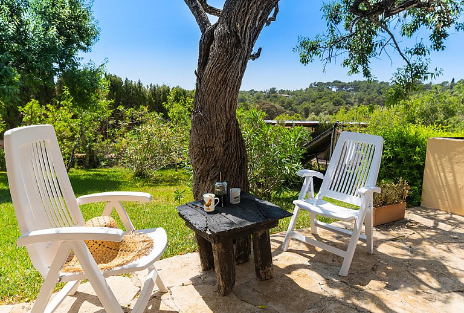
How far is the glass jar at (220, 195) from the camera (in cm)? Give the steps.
Opposite edges: (220, 181), (221, 207)
True size ≈ 23.0 cm
Size in pixels = √((221 - 220)² + (207 - 181)²) = 26 px
Focal length ≈ 300 px
Distance from the camera = focal length · true size / size in pixels = 300 · 23.0 / 26 = 265.4 cm
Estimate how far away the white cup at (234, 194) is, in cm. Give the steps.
Opposite edges: (234, 187), (234, 204)
True size ≈ 15.1 cm
Size in pixels = 204 - 187 = 17 px
Distance from the camera = focal length · true size / size in pixels = 300 · 15.1 / 17 = 266.5 cm
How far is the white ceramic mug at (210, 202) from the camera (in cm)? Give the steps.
Opposite edges: (210, 193), (210, 212)
True size ≈ 15.9 cm
Size in pixels = 212 - 193 = 19 px
Distance from the camera = focal length · true size / size in pixels = 300 · 15.9 / 19 = 251.1 cm
